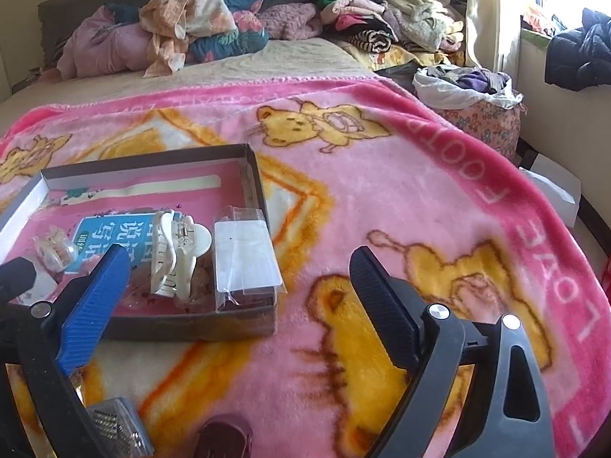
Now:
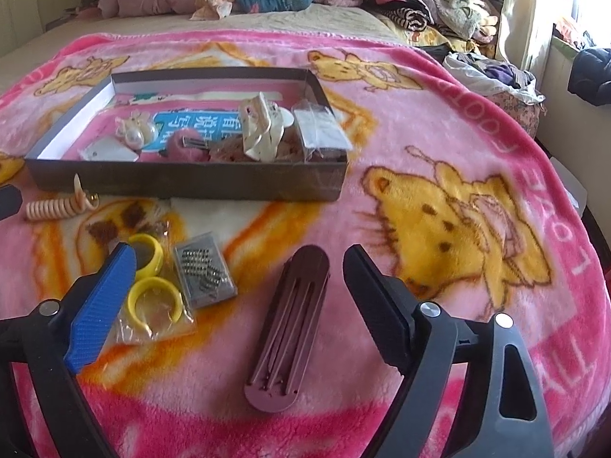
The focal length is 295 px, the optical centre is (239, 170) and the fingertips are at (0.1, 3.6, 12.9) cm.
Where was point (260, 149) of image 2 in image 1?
[170, 287]
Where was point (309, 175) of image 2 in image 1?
[227, 322]
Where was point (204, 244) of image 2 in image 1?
[111, 409]
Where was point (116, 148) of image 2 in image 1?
[37, 271]
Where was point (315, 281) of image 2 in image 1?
[231, 453]
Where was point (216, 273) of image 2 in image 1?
[126, 438]
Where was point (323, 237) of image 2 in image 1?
[250, 392]
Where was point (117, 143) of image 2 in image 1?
[39, 266]
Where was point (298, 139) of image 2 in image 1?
[213, 274]
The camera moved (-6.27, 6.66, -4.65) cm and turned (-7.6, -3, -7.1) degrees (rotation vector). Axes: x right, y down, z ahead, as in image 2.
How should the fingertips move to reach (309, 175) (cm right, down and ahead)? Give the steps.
Match in image 1: (227, 322)
Lens distortion: too large to triangulate
Depth by eye ≈ 22.2 cm
Right of the camera = (x − centre x) × depth / focal length = (309 − 239) × 22.2 / 295 = 5.3 cm
Down from the camera = (y − centre y) × depth / focal length = (175 − 170) × 22.2 / 295 = 0.4 cm
Offset = (right, down, depth) − fingertips = (5.3, 0.4, 22.2) − (0.1, 3.6, 12.9) = (5.2, -3.2, 9.3) cm
Between the fingers? no
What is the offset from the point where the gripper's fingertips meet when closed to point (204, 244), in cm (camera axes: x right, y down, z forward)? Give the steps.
Match in image 1: (111, 409)
Lens distortion: too large to triangulate
Depth by eye ≈ 18.6 cm
Right of the camera ≈ -2.3 cm
Down from the camera ≈ 4.8 cm
Offset = (right, down, depth) − fingertips = (-2.3, 4.8, 18.6) − (0.1, 3.6, 12.9) = (-2.4, 1.2, 5.7) cm
Between the fingers? no
